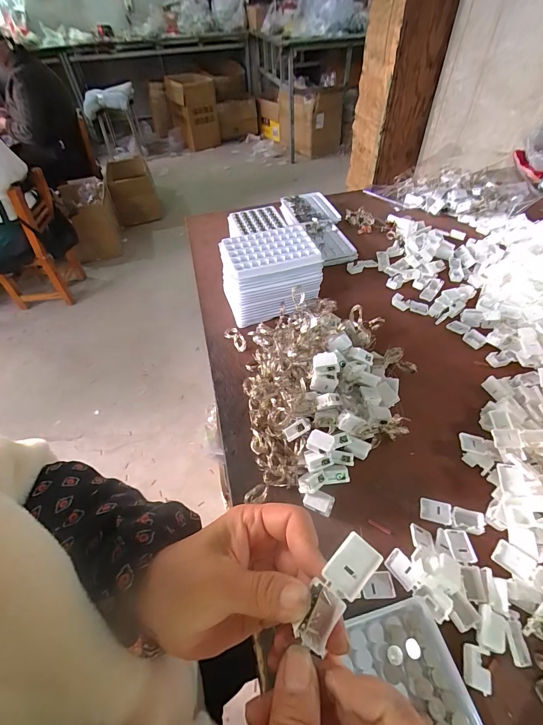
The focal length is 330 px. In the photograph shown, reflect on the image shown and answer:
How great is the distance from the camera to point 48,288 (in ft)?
6.114

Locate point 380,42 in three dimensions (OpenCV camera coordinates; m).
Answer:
(0.343, -1.005, 1.035)

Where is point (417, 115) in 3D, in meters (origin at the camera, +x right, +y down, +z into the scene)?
(0.522, -0.882, 1.179)

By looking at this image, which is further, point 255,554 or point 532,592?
point 532,592

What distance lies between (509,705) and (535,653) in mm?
42

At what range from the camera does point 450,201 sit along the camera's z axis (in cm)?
69.4

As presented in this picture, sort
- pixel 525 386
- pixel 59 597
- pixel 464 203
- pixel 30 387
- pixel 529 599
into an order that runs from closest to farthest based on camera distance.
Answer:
pixel 59 597 < pixel 529 599 < pixel 525 386 < pixel 464 203 < pixel 30 387

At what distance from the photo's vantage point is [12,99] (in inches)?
69.85

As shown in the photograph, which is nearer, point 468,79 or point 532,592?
point 532,592

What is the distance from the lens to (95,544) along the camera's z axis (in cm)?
22.3

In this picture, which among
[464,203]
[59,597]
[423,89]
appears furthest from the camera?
[423,89]

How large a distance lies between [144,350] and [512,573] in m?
1.552

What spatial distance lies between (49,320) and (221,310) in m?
1.475

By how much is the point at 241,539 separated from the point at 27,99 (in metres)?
2.463

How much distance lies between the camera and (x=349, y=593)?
0.167m

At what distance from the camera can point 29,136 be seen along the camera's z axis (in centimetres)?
185.6

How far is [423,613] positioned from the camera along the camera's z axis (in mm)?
265

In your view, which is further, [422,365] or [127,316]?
[127,316]

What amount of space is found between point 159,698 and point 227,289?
48.0 centimetres

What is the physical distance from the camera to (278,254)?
0.458 metres

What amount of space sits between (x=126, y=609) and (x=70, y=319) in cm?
175.6

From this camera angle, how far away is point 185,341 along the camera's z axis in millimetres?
1582

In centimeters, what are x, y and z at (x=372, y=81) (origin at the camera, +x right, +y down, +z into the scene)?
(35.0, -97.6, 114.5)
